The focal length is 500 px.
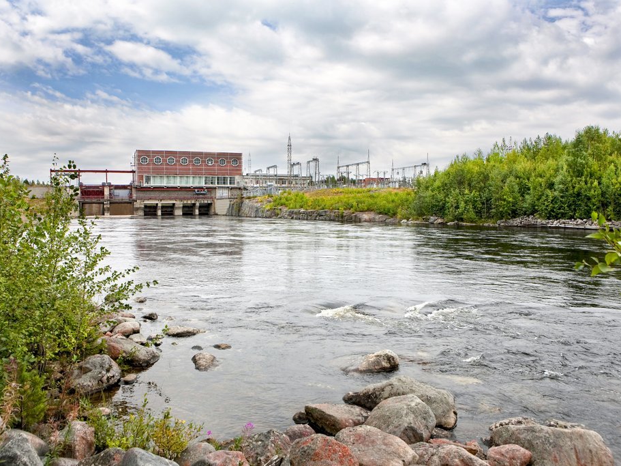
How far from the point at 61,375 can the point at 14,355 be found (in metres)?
2.24

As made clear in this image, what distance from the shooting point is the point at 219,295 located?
775 inches

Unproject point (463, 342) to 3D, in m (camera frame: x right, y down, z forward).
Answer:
(4.01, 2.88, 13.31)

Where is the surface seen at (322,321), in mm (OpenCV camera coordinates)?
(357, 2744, 15745)

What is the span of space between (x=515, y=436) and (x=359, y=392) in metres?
2.84

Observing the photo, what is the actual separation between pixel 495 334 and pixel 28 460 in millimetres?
11985

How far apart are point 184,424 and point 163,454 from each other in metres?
1.18

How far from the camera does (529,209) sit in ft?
238

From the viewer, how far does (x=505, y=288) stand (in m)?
21.1

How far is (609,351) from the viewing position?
41.5ft

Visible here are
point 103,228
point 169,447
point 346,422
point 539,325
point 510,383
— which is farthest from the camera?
point 103,228

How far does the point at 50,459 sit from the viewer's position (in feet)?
19.8

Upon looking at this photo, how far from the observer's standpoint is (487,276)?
24.3 m

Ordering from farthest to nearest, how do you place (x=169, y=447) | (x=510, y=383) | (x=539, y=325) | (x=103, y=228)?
(x=103, y=228)
(x=539, y=325)
(x=510, y=383)
(x=169, y=447)

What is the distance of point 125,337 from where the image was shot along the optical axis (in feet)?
42.5

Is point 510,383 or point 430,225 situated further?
point 430,225

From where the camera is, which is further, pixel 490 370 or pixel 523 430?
pixel 490 370

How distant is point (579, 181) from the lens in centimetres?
6865

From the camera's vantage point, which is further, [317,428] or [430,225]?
[430,225]

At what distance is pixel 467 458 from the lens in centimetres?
662

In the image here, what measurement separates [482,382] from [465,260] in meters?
20.8

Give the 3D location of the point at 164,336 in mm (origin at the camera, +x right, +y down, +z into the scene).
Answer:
(-3927, 2773, 13505)

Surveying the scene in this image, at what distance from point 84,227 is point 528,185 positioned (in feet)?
245
